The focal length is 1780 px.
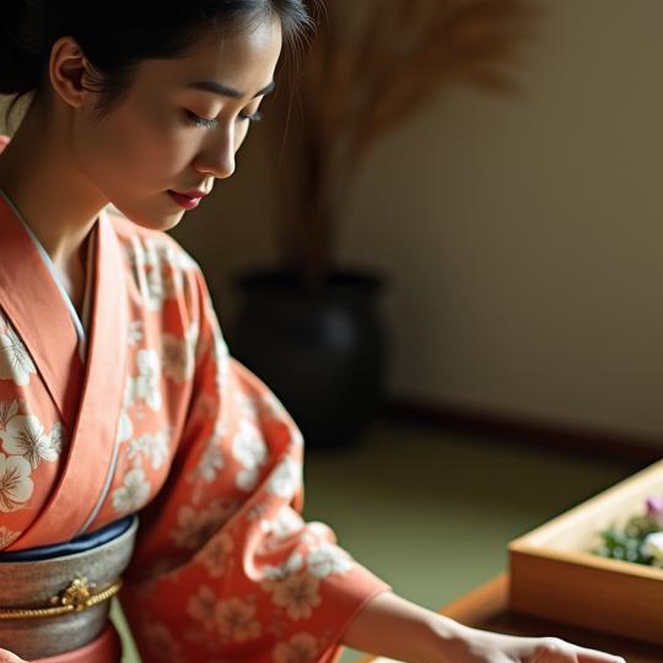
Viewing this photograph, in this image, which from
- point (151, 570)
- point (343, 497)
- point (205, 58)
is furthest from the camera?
point (343, 497)

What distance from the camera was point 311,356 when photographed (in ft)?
14.7

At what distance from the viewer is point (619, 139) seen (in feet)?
14.5

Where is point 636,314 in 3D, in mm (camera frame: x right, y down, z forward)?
(760, -41, 4471)

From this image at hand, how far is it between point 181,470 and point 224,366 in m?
0.14

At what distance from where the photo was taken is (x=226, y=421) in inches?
79.9

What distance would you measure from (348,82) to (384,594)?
2700mm

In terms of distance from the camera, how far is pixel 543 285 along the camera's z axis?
4615 millimetres

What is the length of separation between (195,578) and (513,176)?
279cm

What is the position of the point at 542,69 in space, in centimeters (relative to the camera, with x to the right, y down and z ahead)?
(53, -65, 449)

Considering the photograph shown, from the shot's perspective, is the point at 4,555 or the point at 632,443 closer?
the point at 4,555

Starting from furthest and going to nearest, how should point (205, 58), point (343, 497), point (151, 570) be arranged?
point (343, 497) → point (151, 570) → point (205, 58)

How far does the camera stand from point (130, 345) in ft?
6.41

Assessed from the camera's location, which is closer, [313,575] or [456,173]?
[313,575]

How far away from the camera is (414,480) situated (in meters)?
4.32

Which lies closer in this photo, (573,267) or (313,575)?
(313,575)

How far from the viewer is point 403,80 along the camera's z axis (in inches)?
176

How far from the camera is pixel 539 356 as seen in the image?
4652 mm

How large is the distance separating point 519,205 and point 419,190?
1.01 ft

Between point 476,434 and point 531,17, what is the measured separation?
109 cm

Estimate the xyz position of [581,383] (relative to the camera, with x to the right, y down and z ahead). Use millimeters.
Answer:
(640, 134, 4587)

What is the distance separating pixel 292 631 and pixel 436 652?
0.65ft

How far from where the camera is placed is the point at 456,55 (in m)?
4.43
